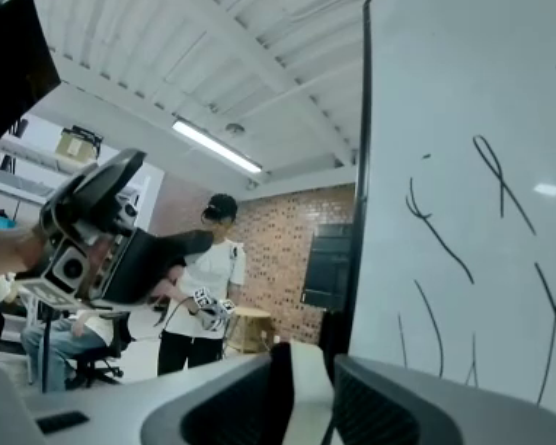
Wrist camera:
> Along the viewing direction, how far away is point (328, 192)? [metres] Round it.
About 2.84 m.
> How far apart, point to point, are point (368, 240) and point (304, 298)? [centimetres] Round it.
Roughly 166 cm.
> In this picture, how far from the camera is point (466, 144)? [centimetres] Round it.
Roughly 9 cm from the viewpoint.
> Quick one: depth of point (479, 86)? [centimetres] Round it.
I'd estimate 9 cm.
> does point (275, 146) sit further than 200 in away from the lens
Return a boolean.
False
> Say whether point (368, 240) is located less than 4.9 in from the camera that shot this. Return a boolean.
False
